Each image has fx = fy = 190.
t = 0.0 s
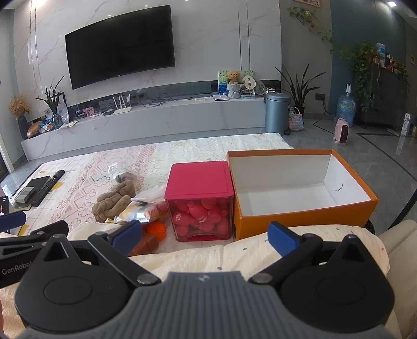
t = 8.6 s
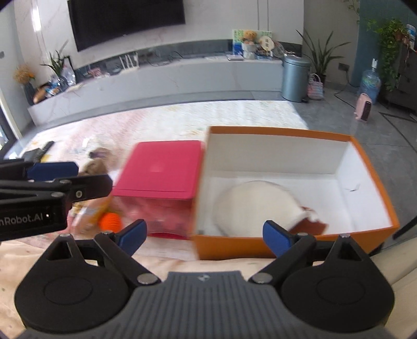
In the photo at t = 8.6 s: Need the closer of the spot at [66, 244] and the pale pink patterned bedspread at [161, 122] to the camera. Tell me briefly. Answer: The spot at [66, 244], I think.
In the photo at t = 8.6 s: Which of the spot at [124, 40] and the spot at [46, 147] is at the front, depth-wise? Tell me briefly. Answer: Going with the spot at [46, 147].
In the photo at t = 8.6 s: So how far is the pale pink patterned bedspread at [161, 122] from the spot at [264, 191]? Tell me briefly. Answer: Looks like 0.40 metres.
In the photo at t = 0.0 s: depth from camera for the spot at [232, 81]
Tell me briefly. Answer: 1.82 metres from the camera.
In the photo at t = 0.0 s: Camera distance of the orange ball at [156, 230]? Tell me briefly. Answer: 0.37 metres.
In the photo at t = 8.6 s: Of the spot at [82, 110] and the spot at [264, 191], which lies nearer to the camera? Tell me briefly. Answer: The spot at [264, 191], it seems.
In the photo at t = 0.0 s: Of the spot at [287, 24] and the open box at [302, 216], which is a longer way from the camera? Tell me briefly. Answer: Farther: the spot at [287, 24]
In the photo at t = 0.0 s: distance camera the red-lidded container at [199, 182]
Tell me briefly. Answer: Around 0.33 metres.
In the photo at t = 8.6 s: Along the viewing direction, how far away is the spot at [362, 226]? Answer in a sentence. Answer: The spot at [362, 226] sits about 0.25 metres away.
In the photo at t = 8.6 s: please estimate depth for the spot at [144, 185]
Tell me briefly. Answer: 0.25 metres from the camera.
